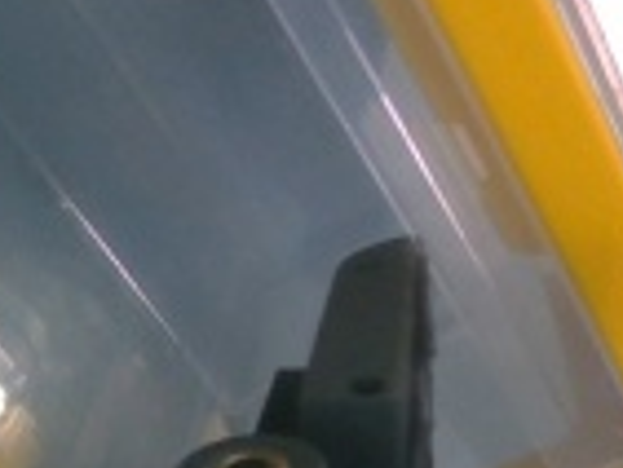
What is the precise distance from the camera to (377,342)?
0.08 m

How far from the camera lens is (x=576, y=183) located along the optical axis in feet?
0.35

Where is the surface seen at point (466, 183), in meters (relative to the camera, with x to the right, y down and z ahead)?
(0.017, -0.006, 0.104)

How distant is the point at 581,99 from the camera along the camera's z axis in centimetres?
10.4

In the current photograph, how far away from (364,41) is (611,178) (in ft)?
0.11

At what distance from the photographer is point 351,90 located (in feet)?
0.31

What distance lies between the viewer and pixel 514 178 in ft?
0.36

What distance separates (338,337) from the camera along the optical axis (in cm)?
8.5

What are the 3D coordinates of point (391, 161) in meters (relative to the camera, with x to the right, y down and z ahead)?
(0.008, -0.007, 0.095)

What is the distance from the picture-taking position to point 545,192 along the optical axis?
0.11m

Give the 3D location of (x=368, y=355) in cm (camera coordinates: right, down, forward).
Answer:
(0.5, 1.0, 8.1)

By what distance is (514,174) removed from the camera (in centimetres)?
10.9

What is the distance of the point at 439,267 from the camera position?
10.0 centimetres
